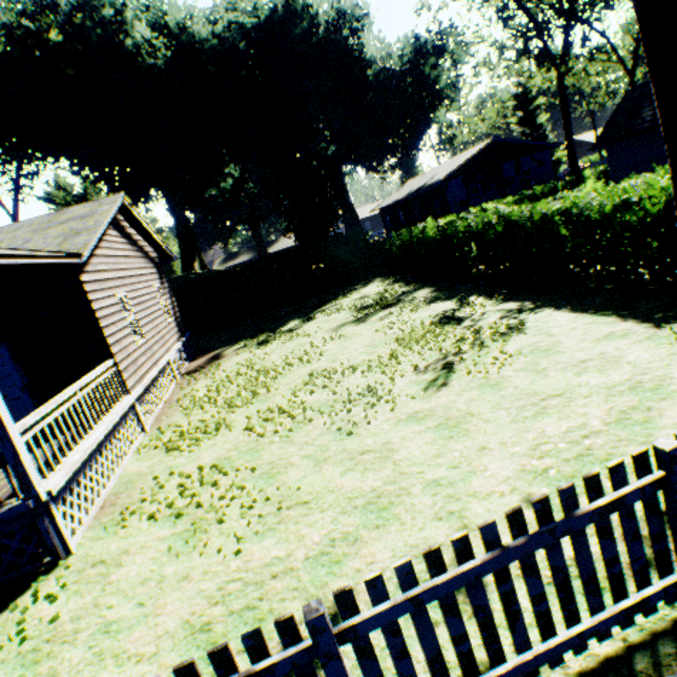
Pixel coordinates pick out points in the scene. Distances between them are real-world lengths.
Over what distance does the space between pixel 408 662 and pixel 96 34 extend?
50139mm

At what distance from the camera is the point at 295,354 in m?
14.9

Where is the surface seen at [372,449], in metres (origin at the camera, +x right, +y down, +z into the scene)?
(0.54, 1.69, 7.11)

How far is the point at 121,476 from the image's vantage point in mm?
9548

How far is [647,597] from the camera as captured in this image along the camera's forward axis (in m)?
3.19

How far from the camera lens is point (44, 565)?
7.06 m

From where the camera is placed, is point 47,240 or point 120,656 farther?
point 47,240

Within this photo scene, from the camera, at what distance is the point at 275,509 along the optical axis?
253 inches

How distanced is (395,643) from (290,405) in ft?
24.6

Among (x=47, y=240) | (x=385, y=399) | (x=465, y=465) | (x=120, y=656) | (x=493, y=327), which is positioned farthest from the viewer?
(x=47, y=240)

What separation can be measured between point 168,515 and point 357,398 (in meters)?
3.95

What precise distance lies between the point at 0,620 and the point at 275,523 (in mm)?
3624

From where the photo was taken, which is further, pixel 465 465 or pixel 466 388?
pixel 466 388

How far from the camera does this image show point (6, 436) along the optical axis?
21.6 ft

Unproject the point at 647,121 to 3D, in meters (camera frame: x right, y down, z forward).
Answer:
(15.15, -10.60, 21.16)

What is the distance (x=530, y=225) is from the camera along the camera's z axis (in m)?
12.7

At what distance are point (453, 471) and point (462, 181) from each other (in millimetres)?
35797

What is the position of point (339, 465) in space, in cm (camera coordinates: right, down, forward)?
(4, 189, 698)

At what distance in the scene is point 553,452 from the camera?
5.52 m

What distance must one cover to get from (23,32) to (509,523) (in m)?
43.9

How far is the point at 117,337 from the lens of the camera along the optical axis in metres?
12.1

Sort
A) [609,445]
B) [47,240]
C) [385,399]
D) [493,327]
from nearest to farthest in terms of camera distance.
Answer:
[609,445] < [385,399] < [493,327] < [47,240]

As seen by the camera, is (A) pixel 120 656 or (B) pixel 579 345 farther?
(B) pixel 579 345
